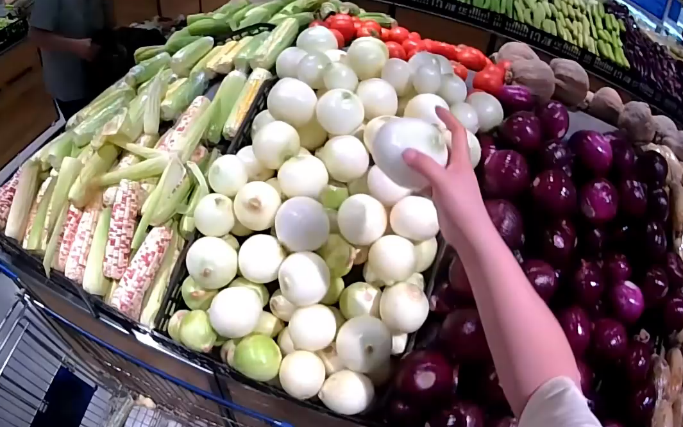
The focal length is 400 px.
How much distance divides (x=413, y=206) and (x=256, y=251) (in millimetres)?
293

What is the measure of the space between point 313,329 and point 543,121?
69.5cm

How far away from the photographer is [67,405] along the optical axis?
0.75 m

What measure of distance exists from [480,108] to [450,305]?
1.345ft

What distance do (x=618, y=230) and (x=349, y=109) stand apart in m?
0.67

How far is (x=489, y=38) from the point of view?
284.1cm

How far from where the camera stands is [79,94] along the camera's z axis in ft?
4.77

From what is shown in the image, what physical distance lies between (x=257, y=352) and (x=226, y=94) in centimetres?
58.4

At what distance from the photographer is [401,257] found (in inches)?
26.87

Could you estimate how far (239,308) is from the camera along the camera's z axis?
25.07 inches

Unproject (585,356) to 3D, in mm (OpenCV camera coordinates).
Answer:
(468, 257, 597)

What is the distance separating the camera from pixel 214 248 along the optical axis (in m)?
0.67

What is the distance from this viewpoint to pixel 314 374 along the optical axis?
63.0cm

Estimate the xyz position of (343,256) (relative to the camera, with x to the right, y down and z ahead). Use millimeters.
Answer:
(5, 76, 704)

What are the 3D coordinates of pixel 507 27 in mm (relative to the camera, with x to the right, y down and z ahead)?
(1322, -1373, 2577)

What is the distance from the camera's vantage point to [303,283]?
63.2 cm

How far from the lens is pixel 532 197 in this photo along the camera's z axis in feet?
2.24
